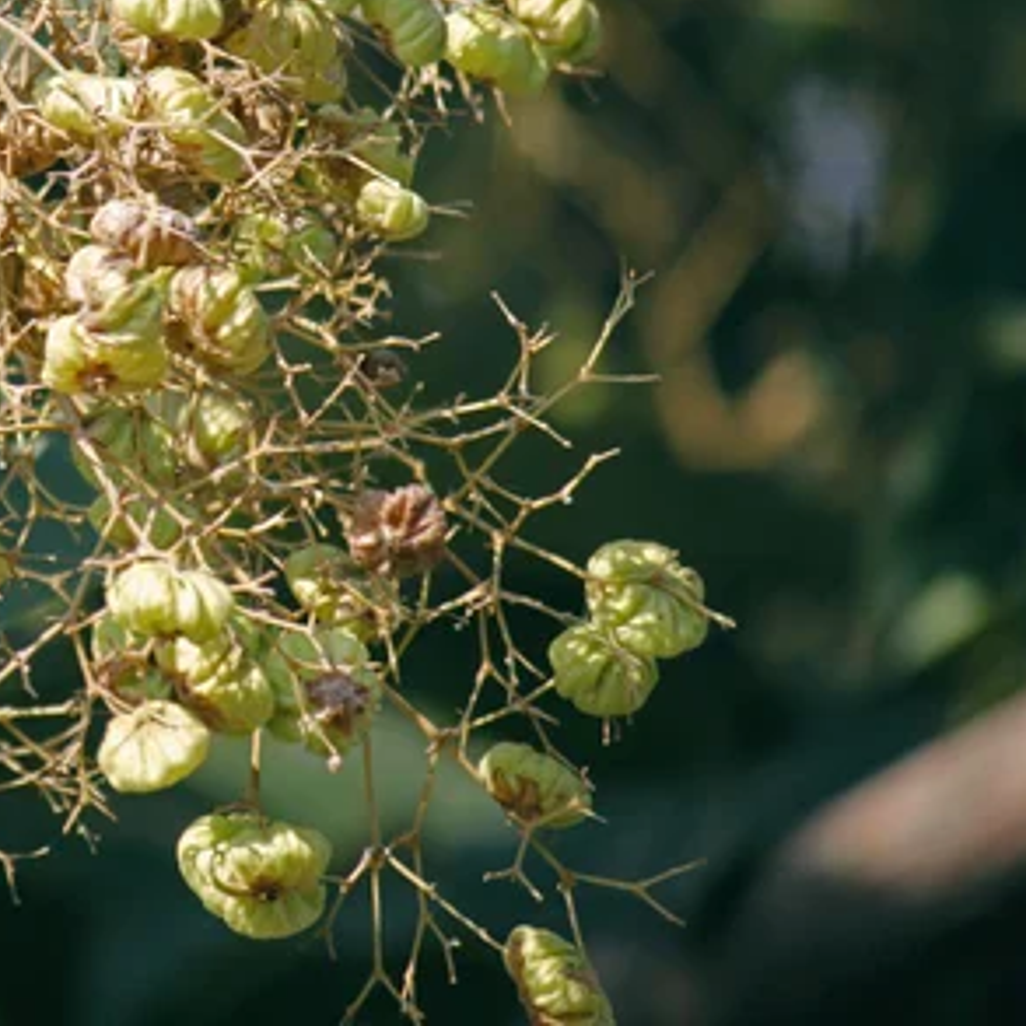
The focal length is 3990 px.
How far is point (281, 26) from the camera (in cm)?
33.1
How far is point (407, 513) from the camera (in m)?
0.327
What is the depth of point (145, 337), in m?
0.302
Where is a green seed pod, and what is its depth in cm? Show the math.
Location: (257, 873)
Opposite edges: (176, 842), (323, 901)
Apparent span = √((323 - 176)² + (901 - 842)²) = 158 px
Actual span ≈ 1.3 cm
Distance = focal length · actual span / apparent span = 3990 · 1.3 / 158 = 32.8 cm
